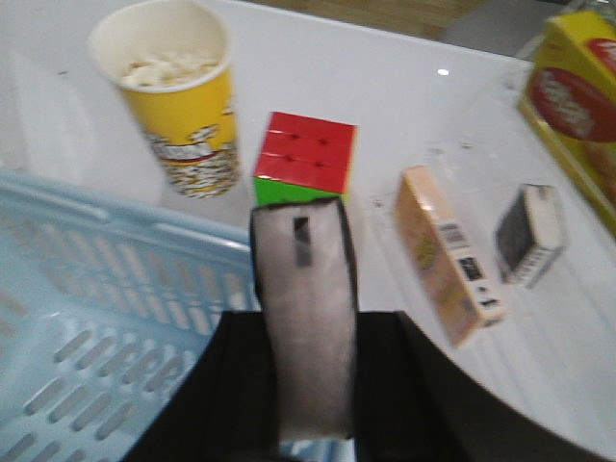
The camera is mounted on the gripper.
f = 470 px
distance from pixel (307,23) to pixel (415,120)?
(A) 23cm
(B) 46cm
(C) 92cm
A

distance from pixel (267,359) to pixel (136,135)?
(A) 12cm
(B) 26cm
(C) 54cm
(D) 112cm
C

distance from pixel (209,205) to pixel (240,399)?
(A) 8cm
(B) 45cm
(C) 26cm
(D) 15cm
B

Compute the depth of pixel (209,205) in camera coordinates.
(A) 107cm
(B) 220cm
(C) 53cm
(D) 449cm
C

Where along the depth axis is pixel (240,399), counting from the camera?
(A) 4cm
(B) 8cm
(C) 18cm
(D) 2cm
B

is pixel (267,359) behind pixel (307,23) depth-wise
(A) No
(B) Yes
A

